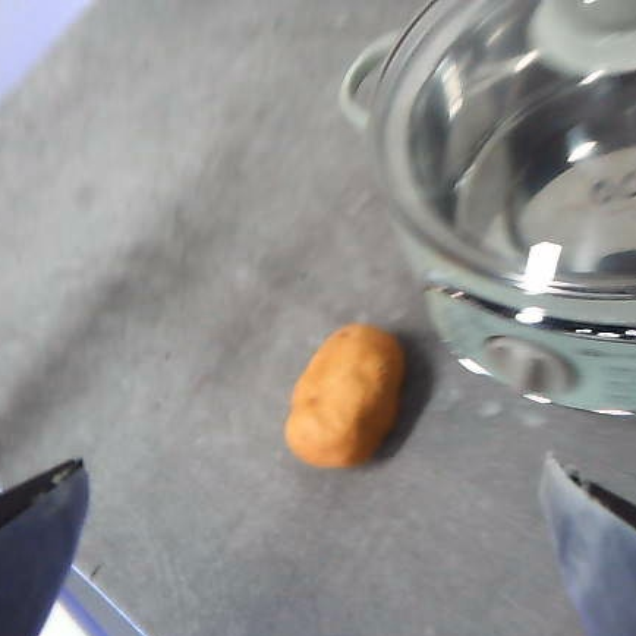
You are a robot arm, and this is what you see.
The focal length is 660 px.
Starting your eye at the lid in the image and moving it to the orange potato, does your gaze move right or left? Left.
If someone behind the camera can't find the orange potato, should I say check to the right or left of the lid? Left.
